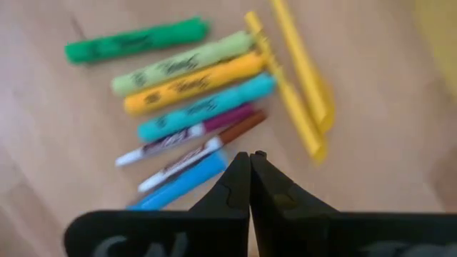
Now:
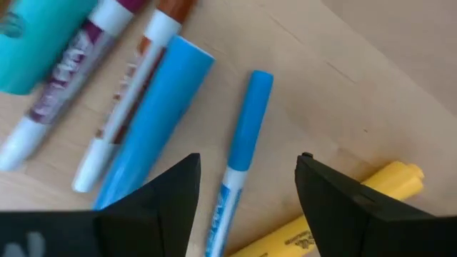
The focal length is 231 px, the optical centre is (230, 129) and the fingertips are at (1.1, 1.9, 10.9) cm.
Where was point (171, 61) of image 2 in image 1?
[207, 163]
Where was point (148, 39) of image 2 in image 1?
[205, 147]
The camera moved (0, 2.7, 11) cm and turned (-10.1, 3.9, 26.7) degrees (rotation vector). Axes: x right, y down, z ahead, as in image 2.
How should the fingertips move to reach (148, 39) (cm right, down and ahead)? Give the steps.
Same point in image 1: (205, 147)
Lens distortion: small
Corrected for the turn = (205, 147) rotated by (10.1, -3.9, -26.7) degrees = (191, 121)
Shift in y = 121 - 39 = 82 px
Pixels from centre = 121 - 129 = -8 px
Depth = (focal length * move down - pixels from centre * move ahead) / shift = (231 * 2.7 - (-8) * 11) / 82 = (623.7 - (-88)) / 82 = 711.7 / 82 = 8.7 cm
Right of the camera = (x - centre x) * depth / focal length = (148 - 230) * 8.7 / 231 = -3.1 cm
Down from the camera = (y - centre y) * depth / focal length = (39 - 129) * 8.7 / 231 = -3.4 cm
Offset = (right, down, depth) - fingertips = (-3.1, -3.4, 8.7) - (1.1, 1.9, 10.9) = (-4.2, -5.3, -2.2) cm
Between the fingers? no
